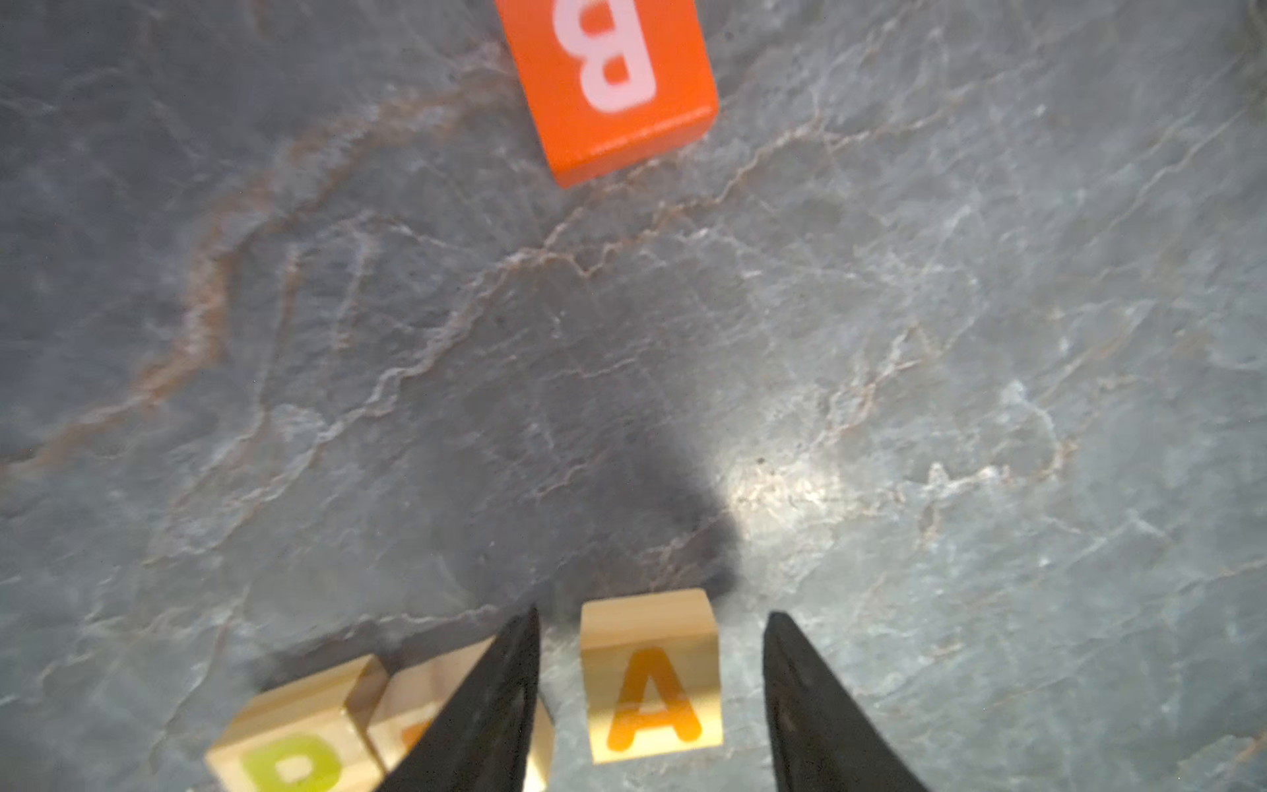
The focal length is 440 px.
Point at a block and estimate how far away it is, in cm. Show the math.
Position in the image: (649, 639)
Edges: (584, 683), (718, 668)
Size in the image = √((718 − 584)² + (683 − 668)²) = 135 px
Actual size ≈ 2.9 cm
Depth = focal length × actual size / size in the image = 440 × 2.9 / 135 = 9.5 cm
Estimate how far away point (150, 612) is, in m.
0.097
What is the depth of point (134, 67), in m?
0.077
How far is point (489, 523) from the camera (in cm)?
9.9
